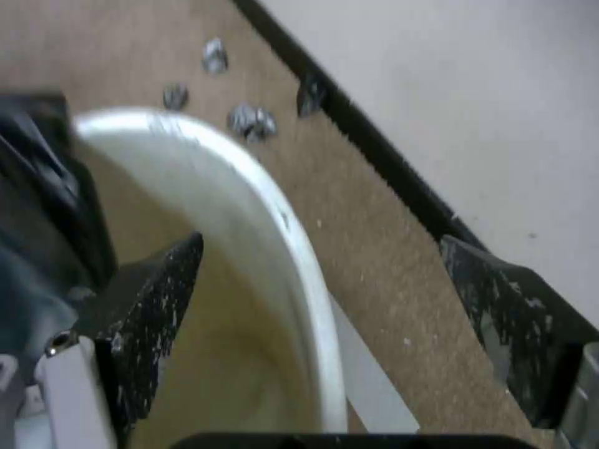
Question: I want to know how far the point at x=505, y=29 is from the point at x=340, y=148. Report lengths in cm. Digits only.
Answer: 27.0

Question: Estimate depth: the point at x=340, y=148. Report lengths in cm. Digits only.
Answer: 49.9

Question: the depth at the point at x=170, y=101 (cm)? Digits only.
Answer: 54.7

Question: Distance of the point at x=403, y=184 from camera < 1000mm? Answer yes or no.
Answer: Yes.

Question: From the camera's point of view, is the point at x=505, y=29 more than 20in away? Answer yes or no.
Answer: No.

